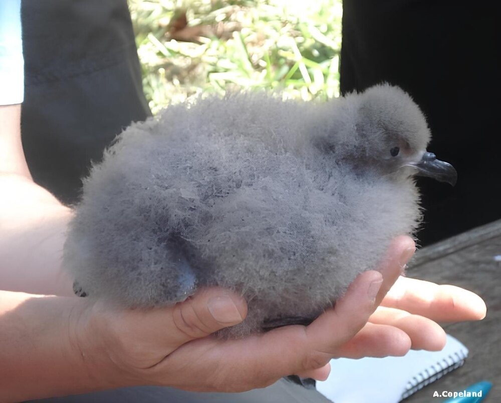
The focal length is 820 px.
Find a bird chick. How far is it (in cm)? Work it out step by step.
Pixel: (253, 202)
Edges: (66, 244), (445, 162)
Apparent size = sqrt((445 - 66)^2 + (244 - 162)^2) = 388 px
Actual size ≈ 20.0 cm
Depth = focal length * actual size / apparent size = 820 * 20.0 / 388 = 42.3 cm
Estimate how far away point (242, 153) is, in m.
0.421
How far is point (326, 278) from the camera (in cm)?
42.2
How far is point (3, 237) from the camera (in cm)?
58.5
